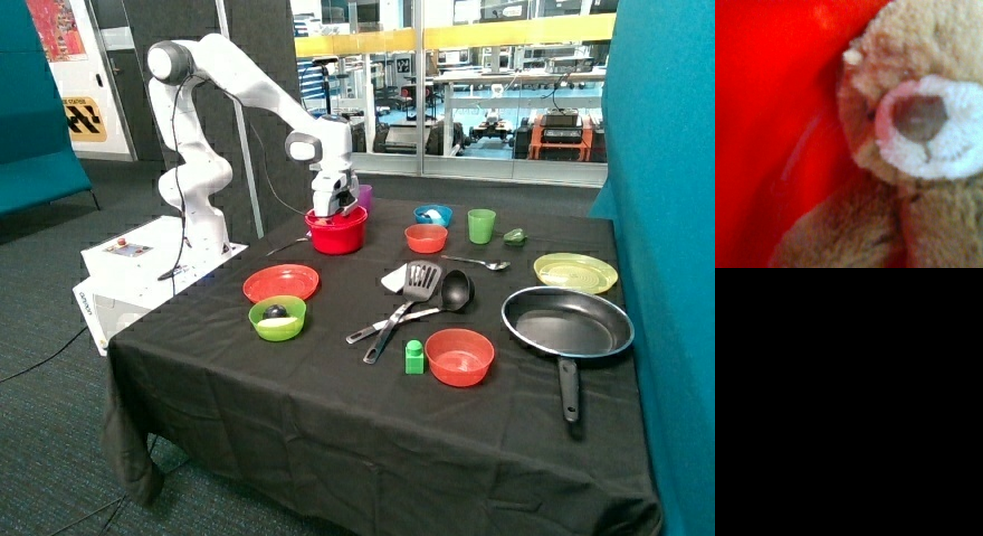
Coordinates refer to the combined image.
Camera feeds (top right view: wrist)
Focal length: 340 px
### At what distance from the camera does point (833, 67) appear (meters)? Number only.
0.093

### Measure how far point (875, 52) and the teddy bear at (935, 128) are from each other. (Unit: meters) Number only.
0.023

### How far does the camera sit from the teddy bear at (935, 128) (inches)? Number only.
2.5

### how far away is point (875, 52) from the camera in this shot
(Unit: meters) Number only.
0.075

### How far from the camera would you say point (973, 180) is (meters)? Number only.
0.069

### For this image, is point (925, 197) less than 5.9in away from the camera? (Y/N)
Y.

